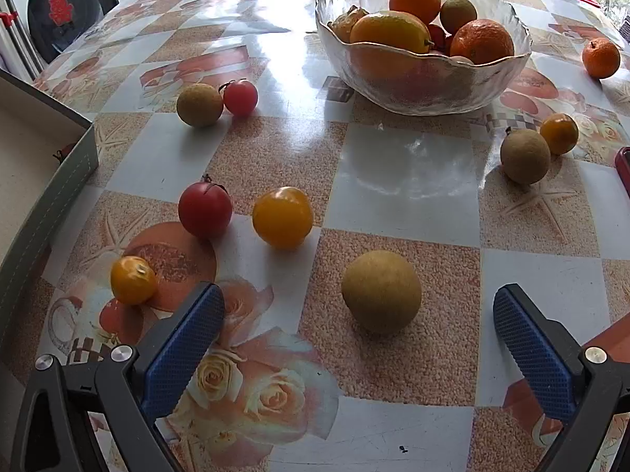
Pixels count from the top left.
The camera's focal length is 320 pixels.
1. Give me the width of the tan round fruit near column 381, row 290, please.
24 mm
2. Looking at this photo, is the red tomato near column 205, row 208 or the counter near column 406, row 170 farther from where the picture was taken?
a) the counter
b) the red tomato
a
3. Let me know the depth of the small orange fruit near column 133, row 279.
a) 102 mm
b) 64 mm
a
